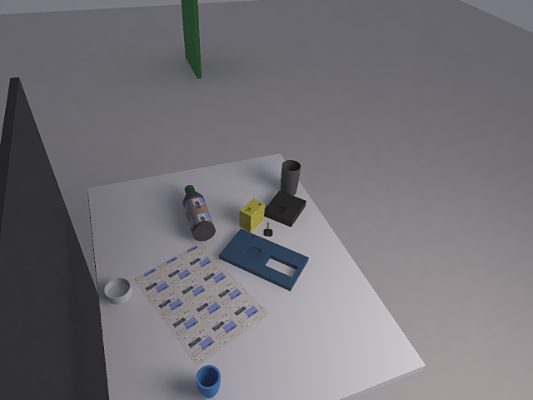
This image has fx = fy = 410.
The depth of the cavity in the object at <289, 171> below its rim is 0.099 m.
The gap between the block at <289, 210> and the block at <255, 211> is 0.012 m.
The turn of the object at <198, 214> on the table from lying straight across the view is 70 degrees.
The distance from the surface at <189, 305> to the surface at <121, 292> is 0.173 m.
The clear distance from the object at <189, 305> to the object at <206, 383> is 0.040 m.
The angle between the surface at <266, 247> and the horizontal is 1 degree.
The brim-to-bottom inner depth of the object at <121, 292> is 0.021 m.
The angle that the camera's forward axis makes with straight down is 48 degrees.
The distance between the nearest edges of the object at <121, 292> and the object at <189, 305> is 0.015 m.
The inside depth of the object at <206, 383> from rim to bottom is 0.054 m.
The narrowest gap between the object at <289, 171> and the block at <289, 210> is 0.010 m.
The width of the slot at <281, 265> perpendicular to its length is 0.040 m.
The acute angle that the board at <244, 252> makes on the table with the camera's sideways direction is 27 degrees.
